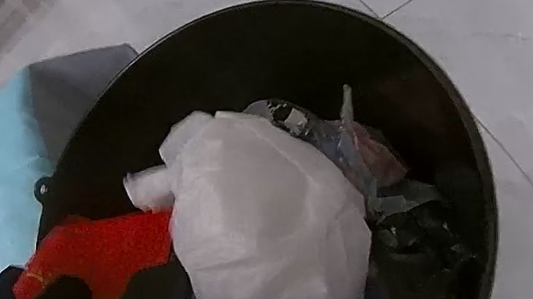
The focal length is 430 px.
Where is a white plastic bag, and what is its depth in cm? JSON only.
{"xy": [272, 237], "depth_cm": 10.0}
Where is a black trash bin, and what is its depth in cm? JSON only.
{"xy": [288, 49], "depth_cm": 23.1}
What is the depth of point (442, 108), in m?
0.167
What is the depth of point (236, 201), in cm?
10.4
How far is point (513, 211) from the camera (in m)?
0.438
